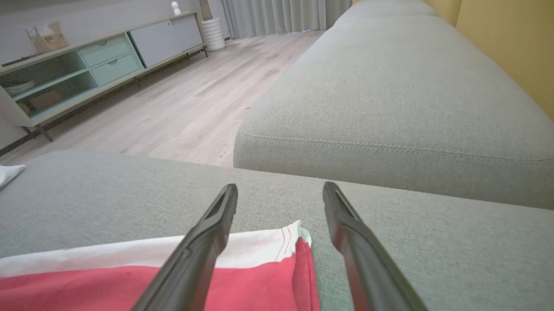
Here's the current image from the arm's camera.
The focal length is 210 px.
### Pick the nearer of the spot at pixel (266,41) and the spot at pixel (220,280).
spot at pixel (220,280)

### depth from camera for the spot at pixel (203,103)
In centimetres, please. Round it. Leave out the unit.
152

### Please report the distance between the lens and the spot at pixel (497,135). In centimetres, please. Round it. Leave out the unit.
29

